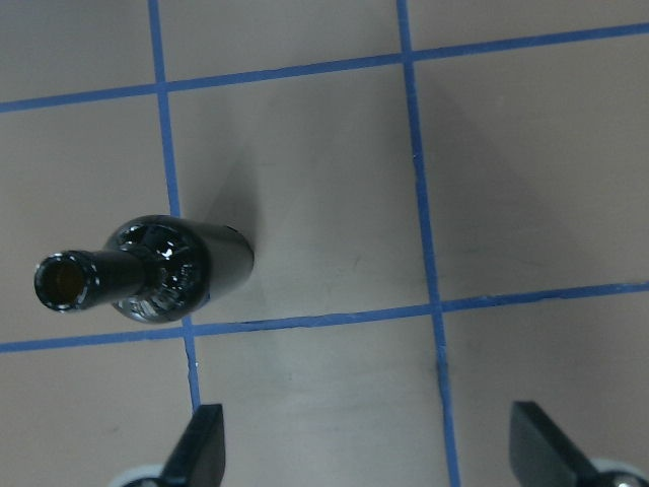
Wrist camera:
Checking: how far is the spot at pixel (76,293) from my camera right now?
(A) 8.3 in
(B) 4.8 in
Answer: A
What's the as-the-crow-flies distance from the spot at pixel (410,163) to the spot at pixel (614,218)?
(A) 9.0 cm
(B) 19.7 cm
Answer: B
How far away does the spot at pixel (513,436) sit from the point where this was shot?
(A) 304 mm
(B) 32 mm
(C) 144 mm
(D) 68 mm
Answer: C
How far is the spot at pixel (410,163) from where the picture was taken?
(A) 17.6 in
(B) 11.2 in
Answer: A
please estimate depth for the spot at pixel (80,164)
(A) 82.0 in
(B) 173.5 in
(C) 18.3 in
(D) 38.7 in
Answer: C
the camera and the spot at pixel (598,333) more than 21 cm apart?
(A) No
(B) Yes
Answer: B
